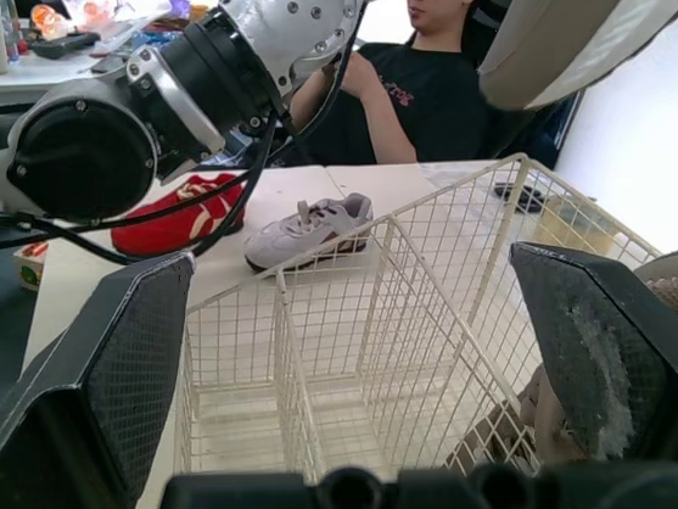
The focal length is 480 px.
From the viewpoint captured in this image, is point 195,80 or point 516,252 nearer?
point 516,252

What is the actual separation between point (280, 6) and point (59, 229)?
18.2 cm

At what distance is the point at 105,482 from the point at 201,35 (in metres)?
0.235

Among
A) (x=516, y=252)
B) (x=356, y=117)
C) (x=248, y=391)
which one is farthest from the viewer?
(x=356, y=117)

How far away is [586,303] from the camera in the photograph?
7.6 centimetres

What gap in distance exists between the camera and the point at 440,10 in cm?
105.4

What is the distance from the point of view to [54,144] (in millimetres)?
233

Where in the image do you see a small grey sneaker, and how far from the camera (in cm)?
[311, 231], 53.7 cm

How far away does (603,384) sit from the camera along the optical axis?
0.072 m

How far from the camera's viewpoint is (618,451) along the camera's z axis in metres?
0.069

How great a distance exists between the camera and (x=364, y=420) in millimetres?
397

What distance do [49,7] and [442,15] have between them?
1136 millimetres

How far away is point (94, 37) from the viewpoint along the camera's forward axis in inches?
50.78

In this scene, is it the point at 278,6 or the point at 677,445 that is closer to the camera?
the point at 677,445

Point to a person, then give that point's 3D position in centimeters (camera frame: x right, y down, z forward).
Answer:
(419,63), at (18.1, -43.0, 106.9)

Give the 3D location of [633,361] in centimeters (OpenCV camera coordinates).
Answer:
(4.0, 1.5, 6.6)

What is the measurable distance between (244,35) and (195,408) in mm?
288

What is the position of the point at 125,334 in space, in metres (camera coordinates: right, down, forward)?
(-0.031, 0.012, 0.068)

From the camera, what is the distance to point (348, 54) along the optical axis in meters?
0.284
